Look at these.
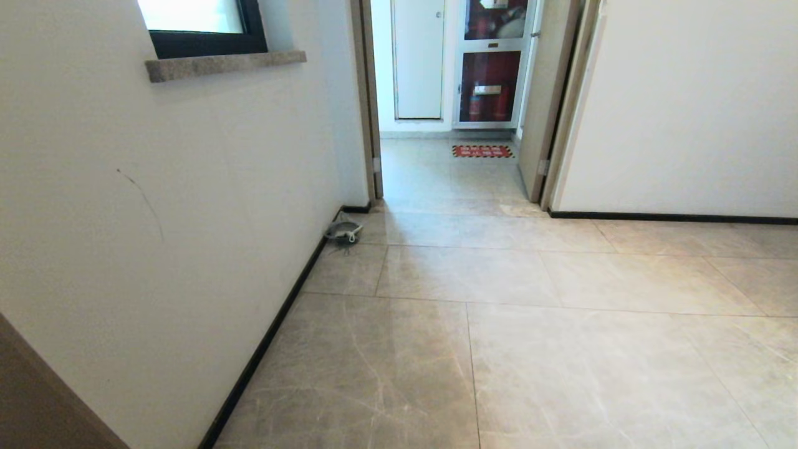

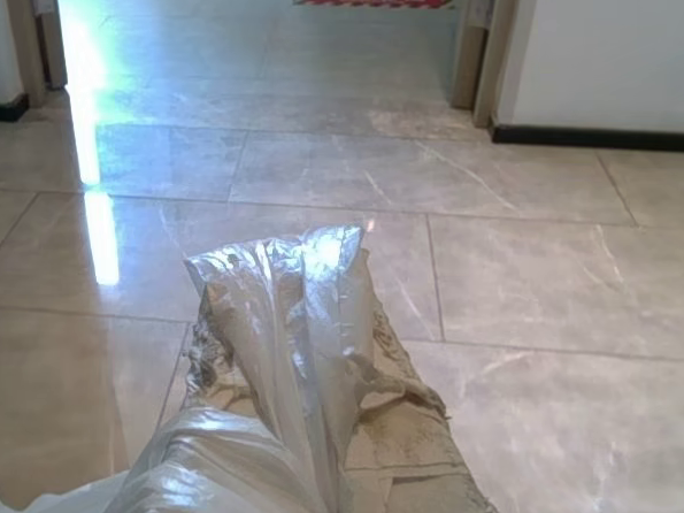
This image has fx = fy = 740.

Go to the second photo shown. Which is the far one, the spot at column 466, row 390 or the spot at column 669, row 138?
the spot at column 669, row 138
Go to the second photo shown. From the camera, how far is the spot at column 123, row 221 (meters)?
about 1.47 meters
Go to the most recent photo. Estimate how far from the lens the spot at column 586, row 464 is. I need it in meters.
about 1.04 meters
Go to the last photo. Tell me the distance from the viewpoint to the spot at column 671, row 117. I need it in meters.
about 1.87 meters
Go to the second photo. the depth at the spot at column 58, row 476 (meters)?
about 0.92 meters
